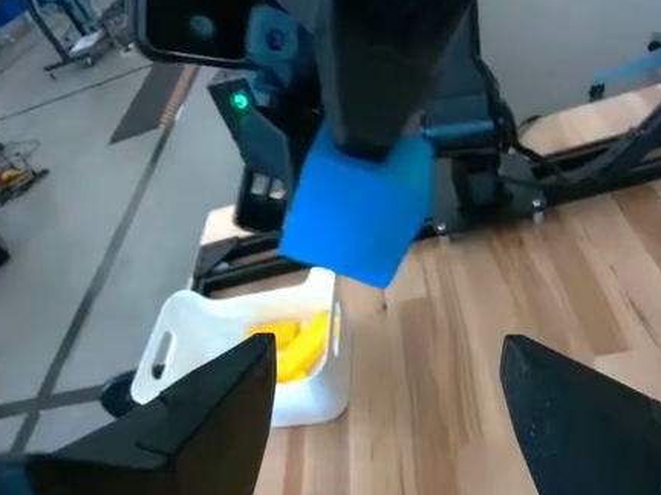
How far should the hand move laterally to line up with the cube near (357, 210)?
Left 0.9cm
The cube near (357, 210) — how far ahead of the fingertips along the approach axis?
a) 1.6cm b) 2.6cm c) 0.9cm d) 0.6cm
b)
To center the gripper's aim on the cube near (357, 210), which vertical direction in the camera picture?
a) down b) up
b)
